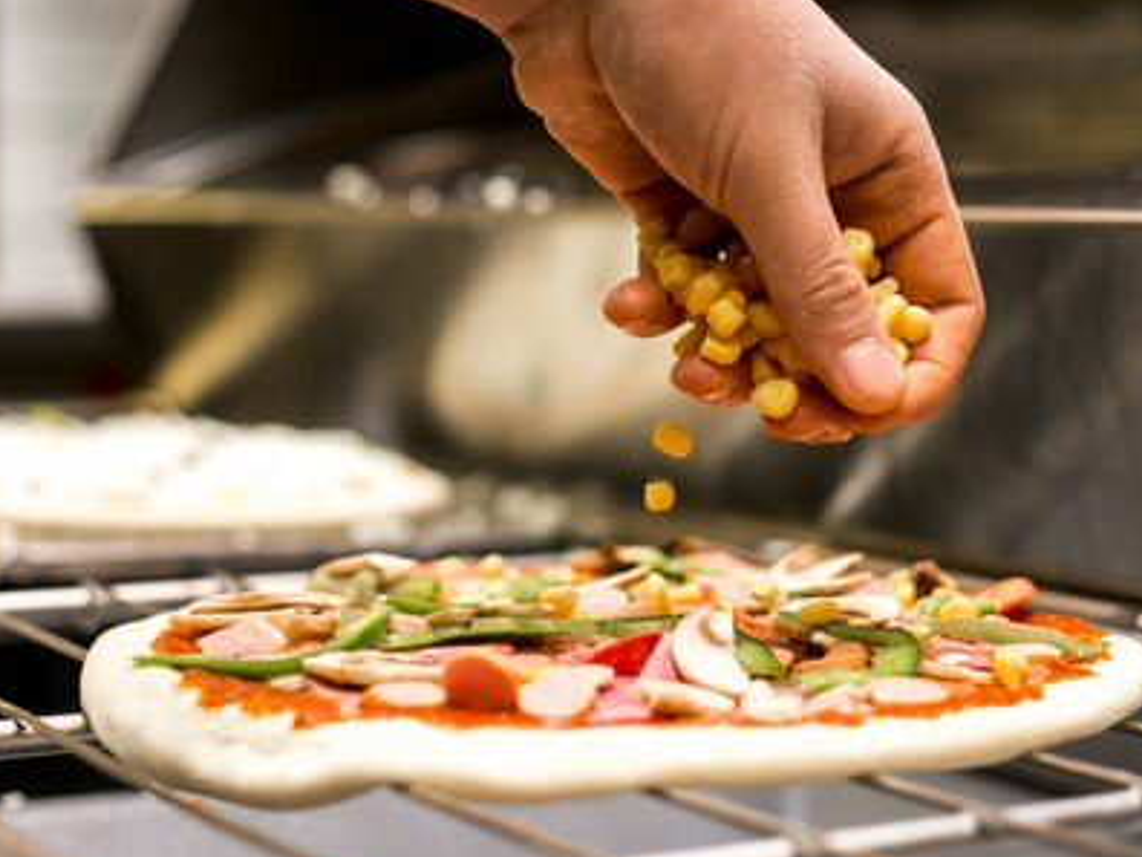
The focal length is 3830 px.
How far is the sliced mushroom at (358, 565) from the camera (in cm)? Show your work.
Endpoints: (323, 564), (414, 569)
True size ≈ 1.9 cm
Size in the image = √((414 − 323)² + (569 − 564)²) = 91 px
Distance from the camera = focal length × true size ÷ size in the image = 3830 × 1.9 ÷ 91 = 80.0 cm
